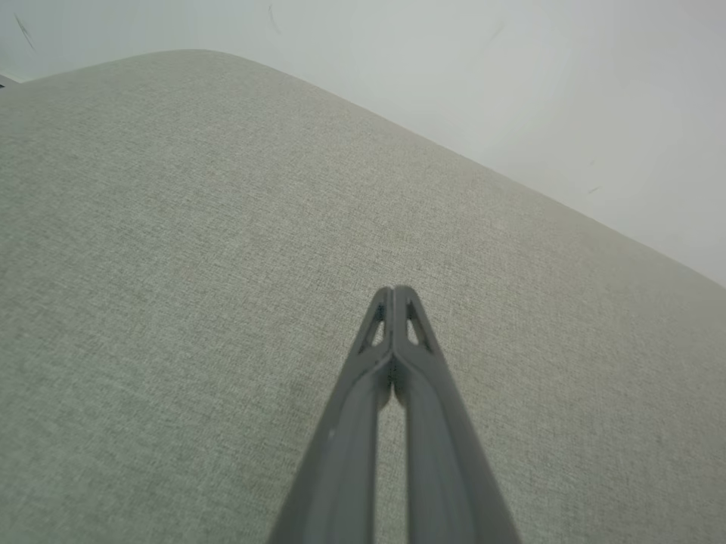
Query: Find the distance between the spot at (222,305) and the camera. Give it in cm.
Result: I'd estimate 18.3 centimetres.
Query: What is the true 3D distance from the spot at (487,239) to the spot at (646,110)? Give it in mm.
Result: That's roughly 450 millimetres.
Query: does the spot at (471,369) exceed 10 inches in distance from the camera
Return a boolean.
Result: False
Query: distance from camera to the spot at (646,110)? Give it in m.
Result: Roughly 0.516 metres from the viewpoint.
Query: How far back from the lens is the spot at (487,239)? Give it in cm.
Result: It's roughly 28.7 centimetres from the lens.
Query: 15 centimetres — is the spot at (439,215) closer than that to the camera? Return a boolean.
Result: False
